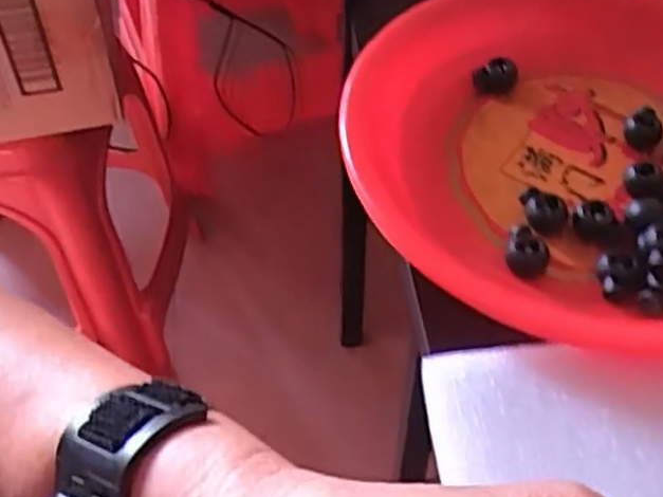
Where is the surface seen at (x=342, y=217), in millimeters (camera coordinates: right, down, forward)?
(16, -47, 1231)

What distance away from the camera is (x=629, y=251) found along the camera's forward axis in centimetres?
32.9

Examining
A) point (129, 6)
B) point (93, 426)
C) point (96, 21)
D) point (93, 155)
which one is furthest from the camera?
point (129, 6)

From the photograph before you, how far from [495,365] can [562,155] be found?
121 mm

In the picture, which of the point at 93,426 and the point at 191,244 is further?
the point at 191,244

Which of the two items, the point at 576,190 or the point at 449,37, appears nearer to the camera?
the point at 576,190

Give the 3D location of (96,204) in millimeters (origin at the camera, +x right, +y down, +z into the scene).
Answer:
(-242, -47, 868)

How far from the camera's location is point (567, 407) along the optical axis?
28.8 centimetres

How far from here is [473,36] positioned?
16.44 inches

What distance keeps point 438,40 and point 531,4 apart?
0.056 meters

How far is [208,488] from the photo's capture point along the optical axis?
22.2 cm

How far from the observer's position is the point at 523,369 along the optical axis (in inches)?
11.70

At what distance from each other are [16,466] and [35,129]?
22.83 inches

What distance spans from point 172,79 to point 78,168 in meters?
0.356

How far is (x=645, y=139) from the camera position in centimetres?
37.5

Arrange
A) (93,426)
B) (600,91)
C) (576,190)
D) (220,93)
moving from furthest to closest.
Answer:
(220,93)
(600,91)
(576,190)
(93,426)

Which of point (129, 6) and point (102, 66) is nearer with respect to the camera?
point (102, 66)

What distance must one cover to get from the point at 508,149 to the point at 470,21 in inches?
3.26

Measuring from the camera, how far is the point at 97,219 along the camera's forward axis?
0.878m

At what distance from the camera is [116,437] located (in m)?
0.241

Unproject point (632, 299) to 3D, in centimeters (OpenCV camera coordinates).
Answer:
(11.8, 2.0, 31.7)

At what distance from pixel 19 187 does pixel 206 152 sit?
1.488 feet

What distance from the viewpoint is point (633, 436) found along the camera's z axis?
0.283 meters
